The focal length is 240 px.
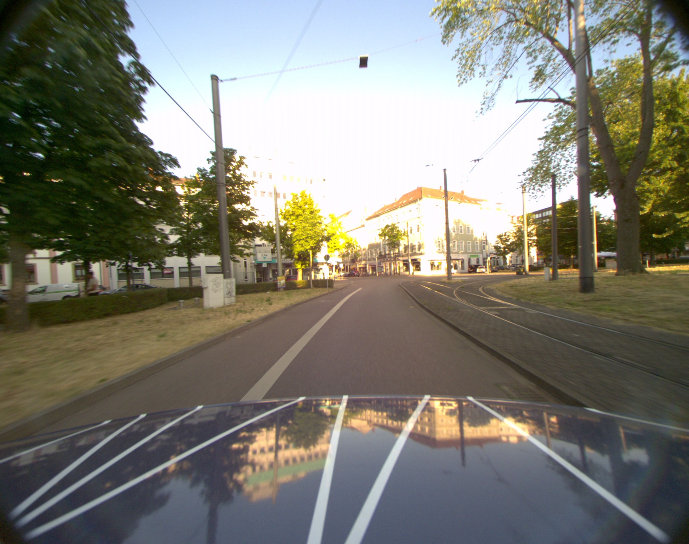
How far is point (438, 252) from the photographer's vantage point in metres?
55.3

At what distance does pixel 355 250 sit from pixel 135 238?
214ft

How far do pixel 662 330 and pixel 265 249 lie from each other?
36.5 metres

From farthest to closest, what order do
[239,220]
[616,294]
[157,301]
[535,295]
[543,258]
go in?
[543,258] → [239,220] → [157,301] → [535,295] → [616,294]

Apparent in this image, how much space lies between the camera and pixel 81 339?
5.83m

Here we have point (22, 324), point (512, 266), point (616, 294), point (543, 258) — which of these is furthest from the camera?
point (512, 266)

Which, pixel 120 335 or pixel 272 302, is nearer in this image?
pixel 120 335

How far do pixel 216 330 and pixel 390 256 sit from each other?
60378 mm

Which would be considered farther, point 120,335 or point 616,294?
point 616,294

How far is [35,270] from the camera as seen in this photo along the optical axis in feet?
88.3

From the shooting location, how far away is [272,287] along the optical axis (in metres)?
18.8

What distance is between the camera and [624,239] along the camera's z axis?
439 inches

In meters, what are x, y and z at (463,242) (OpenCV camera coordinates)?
(28.87, -7.82, 59.45)

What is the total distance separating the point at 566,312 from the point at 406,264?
2060 inches

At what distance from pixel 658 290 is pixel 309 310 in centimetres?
1263

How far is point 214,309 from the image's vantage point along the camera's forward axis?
10.0 m

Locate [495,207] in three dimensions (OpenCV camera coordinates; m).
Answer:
(40.44, -18.31, 65.59)

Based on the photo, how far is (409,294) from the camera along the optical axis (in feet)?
49.4

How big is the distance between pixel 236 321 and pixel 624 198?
17528 millimetres

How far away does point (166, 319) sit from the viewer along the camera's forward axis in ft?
26.6

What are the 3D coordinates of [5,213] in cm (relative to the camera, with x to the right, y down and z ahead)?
(-877, -157, 623)

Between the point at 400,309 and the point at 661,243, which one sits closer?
the point at 400,309

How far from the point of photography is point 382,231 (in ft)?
182
